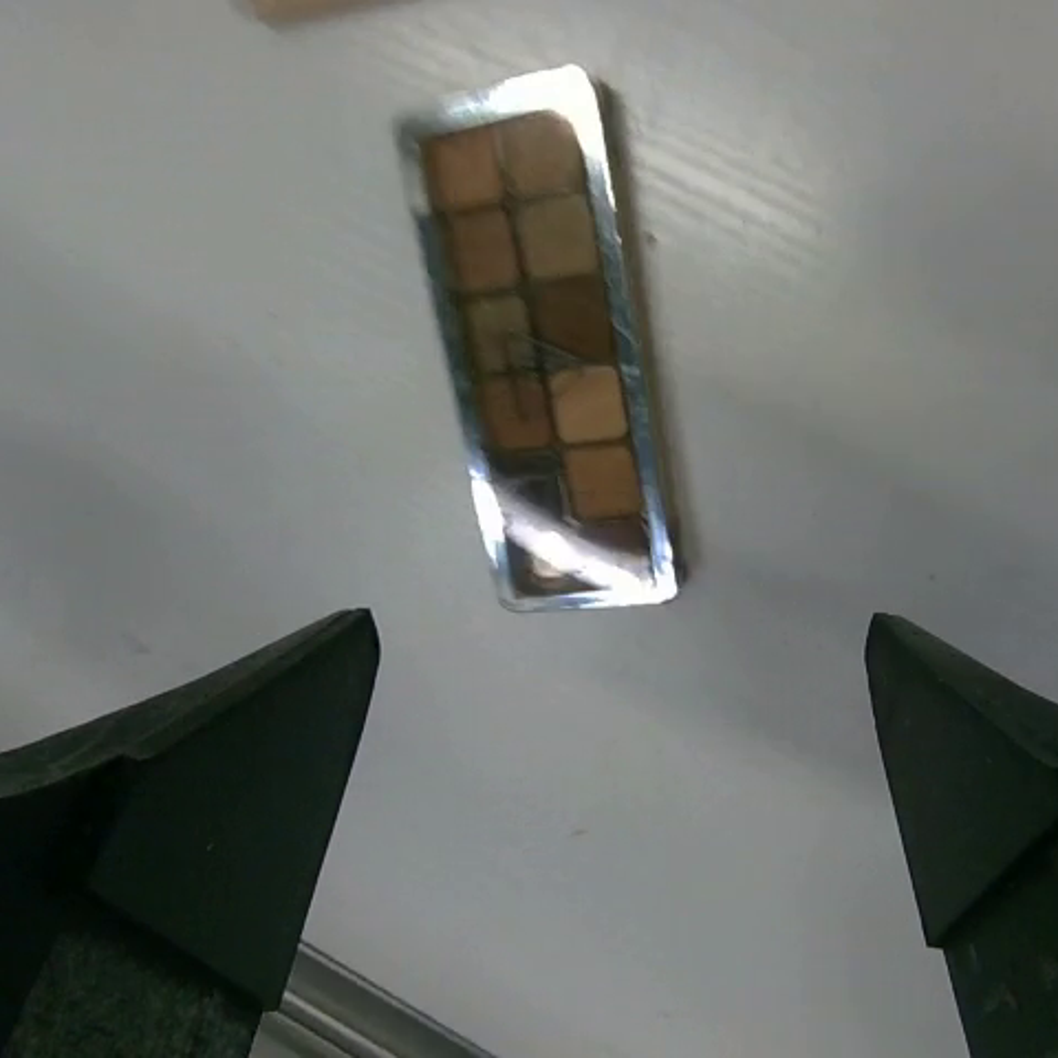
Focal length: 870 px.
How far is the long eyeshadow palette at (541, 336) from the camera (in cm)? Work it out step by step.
Physical size ≈ 13.3 cm
Opposite edges: (492, 88), (596, 605)
Size in pixels = √((596 - 492)² + (605 - 88)²) = 527 px
Distance from the camera = focal length × physical size / size in pixels = 870 × 13.3 / 527 = 22.0 cm
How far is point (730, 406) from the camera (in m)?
0.22
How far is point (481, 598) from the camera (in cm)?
25.3
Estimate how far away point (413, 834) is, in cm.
28.8
